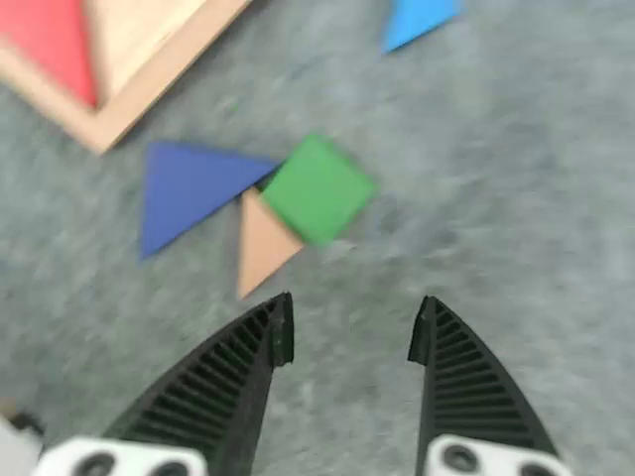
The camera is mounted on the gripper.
### please estimate depth for the green square at (317, 189)
Use cm. Reply in plain English.
Roughly 18.9 cm from the viewpoint.

### From where this photo was taken, how far away is the spot at pixel (614, 458) (cm)? Reply in plain English.
Roughly 31.2 cm from the viewpoint.

### Estimate the distance between the camera and the light blue triangle at (418, 20). Use cm. Reply in plain English.
Its depth is about 18.1 cm.

### How far off is the spot at pixel (153, 92) from whoever took this picture (cm)? Reply in plain English.
Looks like 16.6 cm.

### Hey, which is nearer the camera, the spot at pixel (449, 159) or the spot at pixel (44, 226)? Reply in plain English.
The spot at pixel (44, 226) sits closer.

### How far does the camera sit from the spot at pixel (486, 203) (cm)? Reply in plain English.
It's 22.7 cm away.

### Let me check the distance from the light blue triangle at (418, 20) to the green square at (317, 189). Use cm. Reply in plain English.
Just about 7.8 cm.

### Between the spot at pixel (486, 203) and the spot at pixel (89, 429), how far is it (cm)? Reply in plain English.
The distance is about 21.5 cm.

